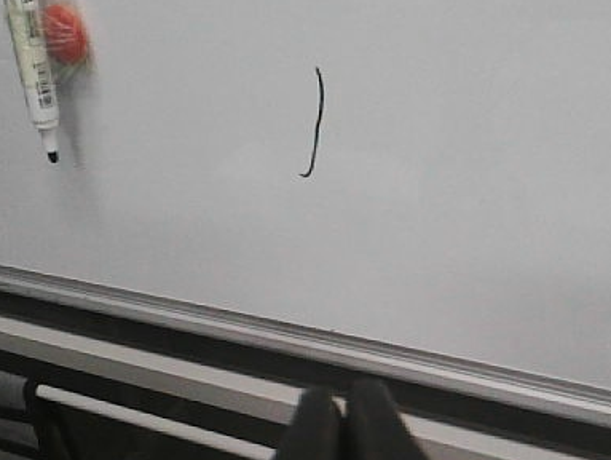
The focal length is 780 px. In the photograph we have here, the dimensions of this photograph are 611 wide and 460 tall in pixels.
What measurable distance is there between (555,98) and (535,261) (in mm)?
75

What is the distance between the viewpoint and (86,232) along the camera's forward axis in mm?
474

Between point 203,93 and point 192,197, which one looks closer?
point 203,93

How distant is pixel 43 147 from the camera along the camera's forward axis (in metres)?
0.46

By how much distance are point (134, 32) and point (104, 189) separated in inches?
3.96

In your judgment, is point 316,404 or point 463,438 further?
point 463,438

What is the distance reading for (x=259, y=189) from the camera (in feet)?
1.29

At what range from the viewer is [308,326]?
42.6cm

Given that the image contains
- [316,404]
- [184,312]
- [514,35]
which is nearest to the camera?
[316,404]

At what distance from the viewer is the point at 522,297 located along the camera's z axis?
0.35m

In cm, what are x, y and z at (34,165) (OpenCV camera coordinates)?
(-15.8, -3.8, 46.9)

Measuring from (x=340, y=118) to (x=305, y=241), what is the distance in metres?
0.07

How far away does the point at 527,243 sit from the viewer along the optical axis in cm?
33.5

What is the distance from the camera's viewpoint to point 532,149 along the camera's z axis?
31.5 centimetres

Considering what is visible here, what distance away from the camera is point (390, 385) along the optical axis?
419 mm

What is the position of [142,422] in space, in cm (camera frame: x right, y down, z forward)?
(-11.2, 13.3, 54.8)

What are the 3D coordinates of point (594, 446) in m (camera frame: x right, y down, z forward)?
(0.142, 0.106, 0.379)

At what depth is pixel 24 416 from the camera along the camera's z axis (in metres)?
0.61

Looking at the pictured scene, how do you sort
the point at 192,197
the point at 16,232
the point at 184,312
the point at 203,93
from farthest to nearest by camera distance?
the point at 16,232 > the point at 184,312 > the point at 192,197 > the point at 203,93

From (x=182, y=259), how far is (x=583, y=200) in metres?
0.23

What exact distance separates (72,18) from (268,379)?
22.8 cm

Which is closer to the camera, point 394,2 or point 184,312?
point 394,2

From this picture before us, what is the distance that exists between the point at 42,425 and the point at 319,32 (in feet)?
1.36
